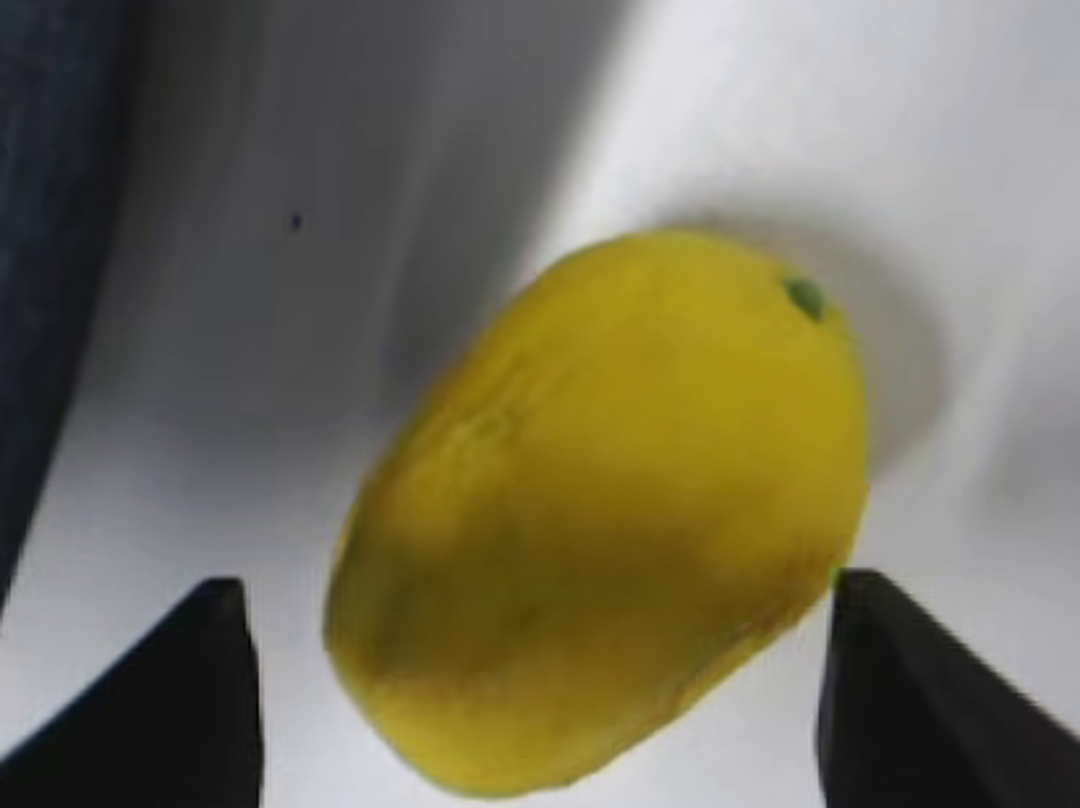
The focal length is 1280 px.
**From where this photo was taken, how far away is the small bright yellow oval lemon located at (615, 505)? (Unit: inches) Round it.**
About 5 inches from the camera.

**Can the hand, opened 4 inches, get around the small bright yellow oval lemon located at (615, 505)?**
yep

